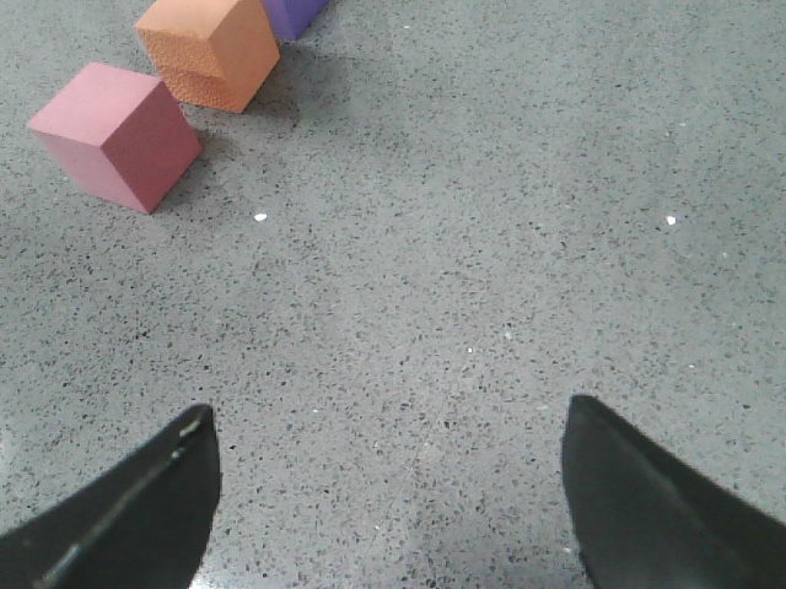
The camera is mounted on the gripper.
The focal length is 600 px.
Suppose the gripper grabbed at its current spot and missed the pinkish-red cube seen at [116, 136]; from the camera's view, was the pinkish-red cube seen at [116, 136] to the left or right of the miss?
A. left
B. right
Answer: A. left
To grab the orange cube seen at [213, 50], should the gripper head left or right in the camera's view?
A. right
B. left
Answer: B. left
If a hook dragged the pinkish-red cube seen at [116, 136] horizontally until it reached the nearer side edge of the picture, would it move right or left?
A. left
B. right
Answer: A. left
